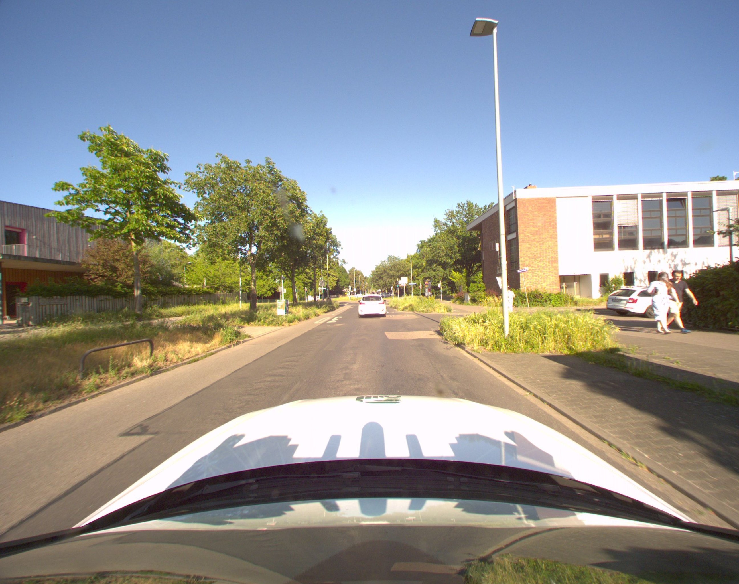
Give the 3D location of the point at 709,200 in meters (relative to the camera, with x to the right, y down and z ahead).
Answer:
(30.29, -8.05, 25.04)

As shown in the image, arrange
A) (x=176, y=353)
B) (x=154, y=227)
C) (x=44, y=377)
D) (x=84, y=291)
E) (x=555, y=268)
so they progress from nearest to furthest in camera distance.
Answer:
1. (x=44, y=377)
2. (x=176, y=353)
3. (x=154, y=227)
4. (x=84, y=291)
5. (x=555, y=268)

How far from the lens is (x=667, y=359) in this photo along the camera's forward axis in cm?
485

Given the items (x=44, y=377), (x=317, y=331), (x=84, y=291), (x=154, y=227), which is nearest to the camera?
(x=44, y=377)

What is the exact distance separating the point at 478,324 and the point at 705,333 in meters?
5.64

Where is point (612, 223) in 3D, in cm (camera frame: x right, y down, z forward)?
(2151, -591, 2496)

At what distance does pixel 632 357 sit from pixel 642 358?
481 millimetres

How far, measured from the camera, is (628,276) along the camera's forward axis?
25.5 metres

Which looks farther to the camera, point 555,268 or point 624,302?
point 555,268

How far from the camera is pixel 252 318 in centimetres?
1466

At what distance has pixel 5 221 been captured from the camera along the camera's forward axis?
1753 centimetres

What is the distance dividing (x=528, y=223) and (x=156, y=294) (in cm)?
3125

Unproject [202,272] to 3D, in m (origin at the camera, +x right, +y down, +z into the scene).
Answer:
(-18.98, -1.92, 30.57)

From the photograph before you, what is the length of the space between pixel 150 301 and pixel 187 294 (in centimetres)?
422

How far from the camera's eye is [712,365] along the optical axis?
4.42 m

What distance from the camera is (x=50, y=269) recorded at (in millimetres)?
19353

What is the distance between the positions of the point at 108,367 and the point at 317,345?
4499 mm

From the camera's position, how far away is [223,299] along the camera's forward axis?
30.6 meters

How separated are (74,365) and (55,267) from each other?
65.9 ft

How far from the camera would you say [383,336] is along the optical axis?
9.45m

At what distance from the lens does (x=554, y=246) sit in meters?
24.8

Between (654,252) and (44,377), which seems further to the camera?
(654,252)

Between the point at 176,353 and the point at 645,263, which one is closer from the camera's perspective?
the point at 176,353
